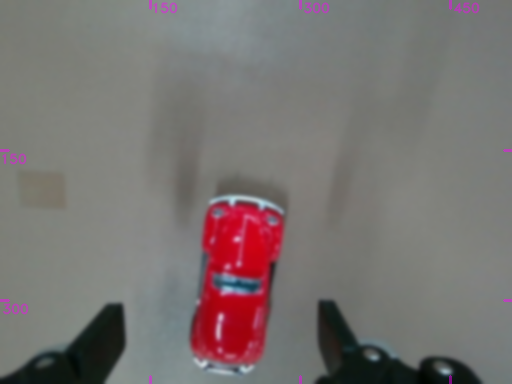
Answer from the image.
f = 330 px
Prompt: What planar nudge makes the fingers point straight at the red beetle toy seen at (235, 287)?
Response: right 6mm / up 5mm

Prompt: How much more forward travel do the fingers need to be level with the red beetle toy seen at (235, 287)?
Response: 14mm

